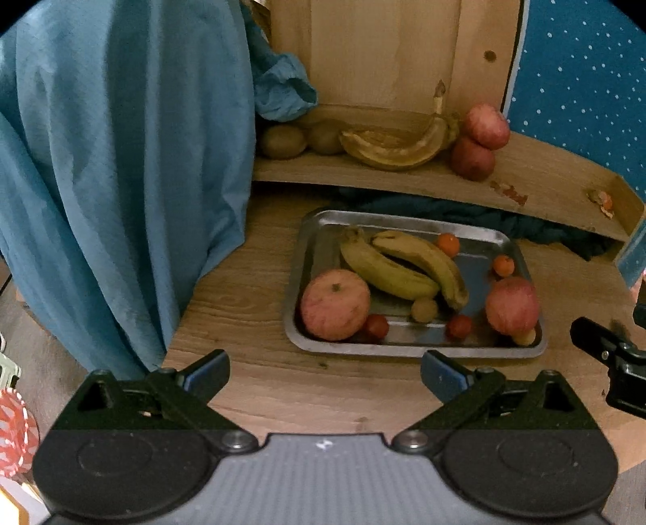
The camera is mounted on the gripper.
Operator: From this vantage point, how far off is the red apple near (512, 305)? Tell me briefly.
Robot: Around 245 mm.
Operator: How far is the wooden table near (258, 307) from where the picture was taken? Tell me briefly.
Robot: It's about 306 mm away.
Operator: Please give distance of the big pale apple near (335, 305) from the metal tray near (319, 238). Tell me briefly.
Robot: It comes to 141 mm.
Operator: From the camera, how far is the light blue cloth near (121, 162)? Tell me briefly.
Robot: I'd say 192 mm.
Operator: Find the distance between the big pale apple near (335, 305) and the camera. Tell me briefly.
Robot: About 248 mm.
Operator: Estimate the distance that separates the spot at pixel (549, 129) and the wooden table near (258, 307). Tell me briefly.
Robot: Close to 508 mm.
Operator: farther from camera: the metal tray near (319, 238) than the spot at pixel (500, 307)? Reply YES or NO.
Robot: YES
